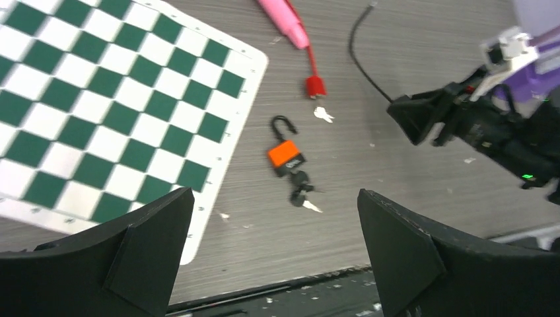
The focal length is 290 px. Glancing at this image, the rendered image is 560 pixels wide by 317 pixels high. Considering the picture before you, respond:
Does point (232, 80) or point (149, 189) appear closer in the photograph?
point (149, 189)

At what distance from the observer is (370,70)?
52.5cm

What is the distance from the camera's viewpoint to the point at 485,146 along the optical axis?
0.353 m

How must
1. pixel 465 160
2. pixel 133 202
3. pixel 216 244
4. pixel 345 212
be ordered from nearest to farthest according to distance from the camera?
pixel 133 202, pixel 216 244, pixel 345 212, pixel 465 160

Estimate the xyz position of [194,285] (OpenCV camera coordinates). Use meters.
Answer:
(-0.109, 0.161, 0.361)

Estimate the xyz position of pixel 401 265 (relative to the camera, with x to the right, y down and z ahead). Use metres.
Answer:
(0.042, 0.036, 0.097)

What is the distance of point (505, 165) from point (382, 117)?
21.1 cm

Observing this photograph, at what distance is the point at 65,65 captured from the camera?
0.356 meters

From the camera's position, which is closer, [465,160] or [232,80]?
[232,80]

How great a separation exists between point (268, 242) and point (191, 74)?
0.868 feet

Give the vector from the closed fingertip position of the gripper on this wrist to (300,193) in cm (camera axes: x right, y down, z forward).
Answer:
(3.4, 3.2, 27.1)

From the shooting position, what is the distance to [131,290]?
8.6 cm

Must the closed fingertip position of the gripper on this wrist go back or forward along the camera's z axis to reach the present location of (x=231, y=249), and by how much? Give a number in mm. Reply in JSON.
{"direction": "forward", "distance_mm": 235}

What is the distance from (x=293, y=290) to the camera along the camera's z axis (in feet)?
1.317

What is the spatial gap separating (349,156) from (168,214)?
39.5 cm

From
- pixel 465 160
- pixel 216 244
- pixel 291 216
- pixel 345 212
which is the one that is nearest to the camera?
pixel 216 244

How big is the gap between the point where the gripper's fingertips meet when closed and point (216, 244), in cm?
26.2

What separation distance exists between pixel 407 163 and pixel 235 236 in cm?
33.2

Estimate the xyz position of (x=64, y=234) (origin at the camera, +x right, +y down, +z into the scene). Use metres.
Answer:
(-0.248, 0.086, 0.324)

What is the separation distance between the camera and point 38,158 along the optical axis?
1.079ft

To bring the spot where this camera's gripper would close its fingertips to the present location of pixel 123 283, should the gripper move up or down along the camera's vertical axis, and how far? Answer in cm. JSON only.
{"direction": "down", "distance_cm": 1.8}

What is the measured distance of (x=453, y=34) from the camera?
0.626 m

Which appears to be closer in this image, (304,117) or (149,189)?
(149,189)

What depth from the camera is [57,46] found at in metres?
0.357

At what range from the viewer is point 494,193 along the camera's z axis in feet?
1.894

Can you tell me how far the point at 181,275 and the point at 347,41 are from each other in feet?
1.533

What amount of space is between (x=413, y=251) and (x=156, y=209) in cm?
9.1
